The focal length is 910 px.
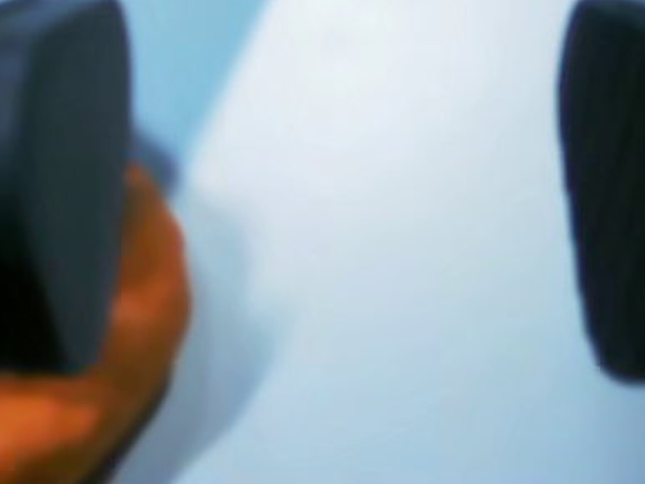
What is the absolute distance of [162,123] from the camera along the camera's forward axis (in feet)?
0.757

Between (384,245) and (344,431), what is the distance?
4.5 centimetres

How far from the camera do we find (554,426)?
0.748ft

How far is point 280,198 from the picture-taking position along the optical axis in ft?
0.756

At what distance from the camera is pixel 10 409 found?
19.1 centimetres

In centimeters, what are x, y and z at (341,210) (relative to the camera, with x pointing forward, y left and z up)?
(23.2, -0.5, 0.9)

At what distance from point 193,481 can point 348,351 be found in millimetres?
46

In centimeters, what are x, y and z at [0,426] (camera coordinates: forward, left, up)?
(19.0, 6.4, -3.6)

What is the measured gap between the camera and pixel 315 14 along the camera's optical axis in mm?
241

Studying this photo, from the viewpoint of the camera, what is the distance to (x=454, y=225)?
0.769ft

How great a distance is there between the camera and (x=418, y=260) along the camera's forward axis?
9.12 inches

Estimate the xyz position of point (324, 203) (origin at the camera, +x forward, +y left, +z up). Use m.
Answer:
(0.231, -0.001, 0.010)

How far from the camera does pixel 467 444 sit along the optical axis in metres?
0.225

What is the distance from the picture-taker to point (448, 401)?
22.6 cm
